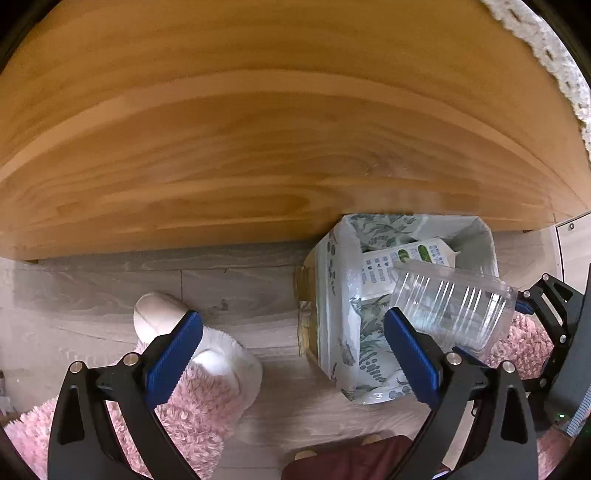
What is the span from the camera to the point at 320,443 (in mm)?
374

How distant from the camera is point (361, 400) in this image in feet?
0.669

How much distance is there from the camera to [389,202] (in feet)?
0.729

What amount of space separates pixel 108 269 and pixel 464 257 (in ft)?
2.326

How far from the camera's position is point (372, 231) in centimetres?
29.4

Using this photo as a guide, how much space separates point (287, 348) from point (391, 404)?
294 mm

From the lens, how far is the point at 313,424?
38.2 cm

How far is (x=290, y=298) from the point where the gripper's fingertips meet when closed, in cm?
30.3

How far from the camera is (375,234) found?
0.995 ft

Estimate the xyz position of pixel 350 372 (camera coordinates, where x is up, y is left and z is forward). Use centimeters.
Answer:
(-13.3, -6.4, 21.3)

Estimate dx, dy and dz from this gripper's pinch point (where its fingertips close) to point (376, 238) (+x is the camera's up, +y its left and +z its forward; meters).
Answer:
(0.051, -0.125, 0.186)

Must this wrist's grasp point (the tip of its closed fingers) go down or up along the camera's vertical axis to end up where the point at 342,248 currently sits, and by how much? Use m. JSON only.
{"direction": "up", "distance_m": 0.035}

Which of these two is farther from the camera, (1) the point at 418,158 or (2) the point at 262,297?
(2) the point at 262,297

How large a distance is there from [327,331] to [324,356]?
42 millimetres

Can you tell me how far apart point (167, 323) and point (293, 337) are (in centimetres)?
23.2

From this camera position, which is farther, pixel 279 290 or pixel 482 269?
pixel 279 290

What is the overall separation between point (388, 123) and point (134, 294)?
50.3 cm

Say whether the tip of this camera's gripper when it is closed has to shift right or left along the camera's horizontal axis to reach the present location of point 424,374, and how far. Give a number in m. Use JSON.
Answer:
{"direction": "right", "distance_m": 0.052}

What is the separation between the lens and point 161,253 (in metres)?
0.406

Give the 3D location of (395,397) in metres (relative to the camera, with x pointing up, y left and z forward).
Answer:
(-0.175, -0.122, 0.206)

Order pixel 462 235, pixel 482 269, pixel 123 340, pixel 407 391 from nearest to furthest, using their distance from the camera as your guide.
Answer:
pixel 407 391 → pixel 482 269 → pixel 462 235 → pixel 123 340

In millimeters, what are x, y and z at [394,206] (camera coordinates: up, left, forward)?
(48, -115, 233)

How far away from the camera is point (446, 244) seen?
1.096ft

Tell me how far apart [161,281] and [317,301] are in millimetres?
304

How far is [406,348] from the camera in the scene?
0.088 metres

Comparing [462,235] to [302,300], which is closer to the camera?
[462,235]

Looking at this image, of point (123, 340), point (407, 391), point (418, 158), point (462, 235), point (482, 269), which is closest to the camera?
point (418, 158)
